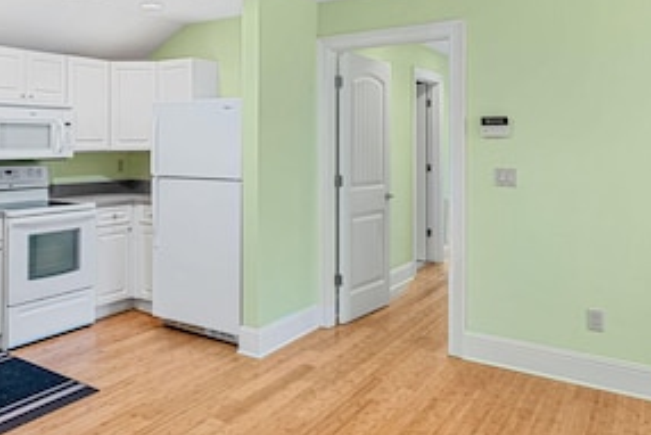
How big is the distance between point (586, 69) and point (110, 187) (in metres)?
3.80

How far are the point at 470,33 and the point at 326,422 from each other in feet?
8.40

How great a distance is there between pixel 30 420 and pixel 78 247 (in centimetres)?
157

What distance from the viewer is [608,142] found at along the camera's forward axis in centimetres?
396

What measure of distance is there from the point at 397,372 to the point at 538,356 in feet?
2.78

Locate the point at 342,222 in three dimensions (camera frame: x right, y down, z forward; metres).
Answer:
(0.08, 0.01, 4.92)

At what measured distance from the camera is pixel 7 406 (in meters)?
3.07

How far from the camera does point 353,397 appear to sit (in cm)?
369

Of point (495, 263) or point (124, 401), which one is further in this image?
point (495, 263)

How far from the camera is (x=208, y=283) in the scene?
4.32 m

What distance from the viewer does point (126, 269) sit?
15.9 ft

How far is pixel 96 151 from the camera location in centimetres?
501

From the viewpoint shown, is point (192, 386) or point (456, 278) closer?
point (192, 386)

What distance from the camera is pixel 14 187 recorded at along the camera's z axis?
435cm

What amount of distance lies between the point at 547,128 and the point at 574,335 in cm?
123

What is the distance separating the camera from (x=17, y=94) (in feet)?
13.3

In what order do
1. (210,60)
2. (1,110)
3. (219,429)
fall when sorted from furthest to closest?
(210,60) > (1,110) > (219,429)

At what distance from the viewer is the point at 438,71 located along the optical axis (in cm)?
717

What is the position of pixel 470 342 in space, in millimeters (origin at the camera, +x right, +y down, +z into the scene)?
(847, 769, 4430)

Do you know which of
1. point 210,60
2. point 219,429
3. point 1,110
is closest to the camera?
point 219,429

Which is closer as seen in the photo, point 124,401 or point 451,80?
point 124,401

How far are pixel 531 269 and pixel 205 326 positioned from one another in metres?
2.12

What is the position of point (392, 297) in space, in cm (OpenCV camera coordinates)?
(51, 67, 588)
